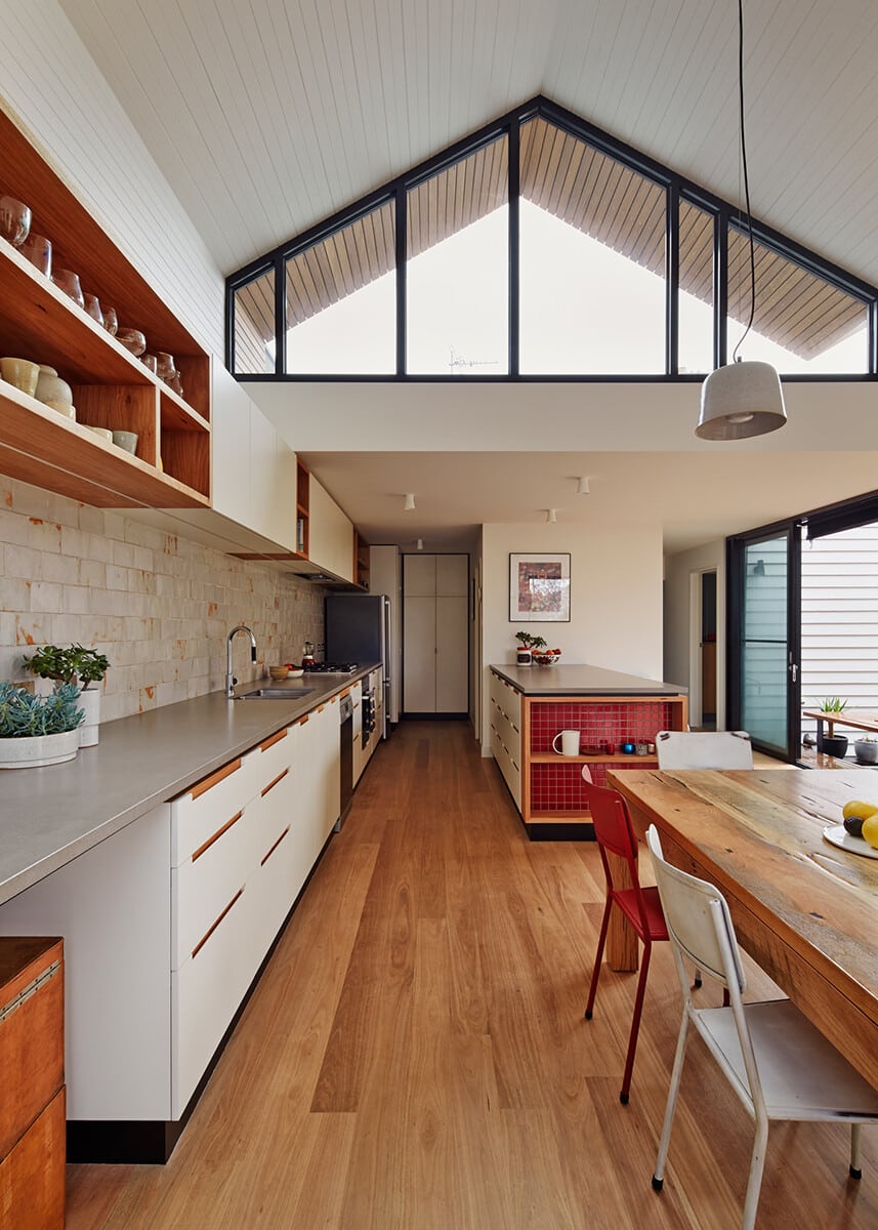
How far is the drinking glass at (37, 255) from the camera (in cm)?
139.7
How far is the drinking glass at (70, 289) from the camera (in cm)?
154.2
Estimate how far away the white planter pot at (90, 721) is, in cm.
188.3
